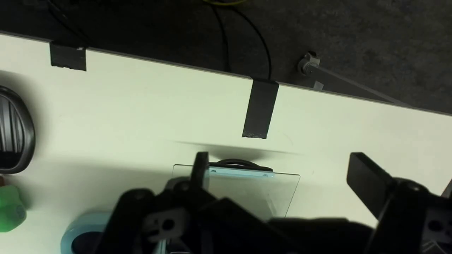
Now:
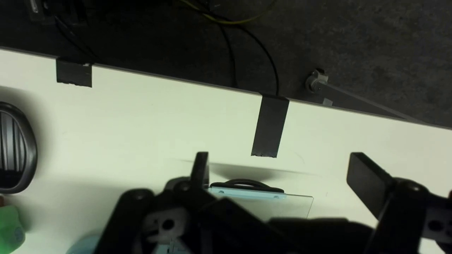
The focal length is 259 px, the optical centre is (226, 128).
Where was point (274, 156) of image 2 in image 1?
[264, 137]
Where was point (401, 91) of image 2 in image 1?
[391, 74]
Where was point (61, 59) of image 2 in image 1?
[55, 43]
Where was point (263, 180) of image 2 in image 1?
[253, 160]
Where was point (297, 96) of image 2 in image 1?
[289, 79]
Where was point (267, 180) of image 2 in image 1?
[256, 160]
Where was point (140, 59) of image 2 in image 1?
[131, 40]
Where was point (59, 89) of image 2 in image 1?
[53, 72]
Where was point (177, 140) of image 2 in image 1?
[170, 122]
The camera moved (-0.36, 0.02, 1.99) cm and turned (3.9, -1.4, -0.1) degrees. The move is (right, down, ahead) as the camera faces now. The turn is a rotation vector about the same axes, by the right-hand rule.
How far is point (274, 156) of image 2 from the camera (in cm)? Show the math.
In image 1: (264, 137)
Lens distortion: small
Without the rotation = (264, 137) rotated by (-3.9, 1.4, 0.1) degrees = (271, 155)
Shift in x = 271 - 274 = -3 px, too small to triangulate
Estimated depth ≈ 48.8 cm
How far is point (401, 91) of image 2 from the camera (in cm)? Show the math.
In image 1: (391, 74)
Lens distortion: small
Without the rotation = (391, 74) rotated by (-3.9, 1.4, 0.1) degrees = (398, 92)
Shift in x = 398 - 401 = -3 px, too small to triangulate
Estimated depth ≈ 125.7 cm
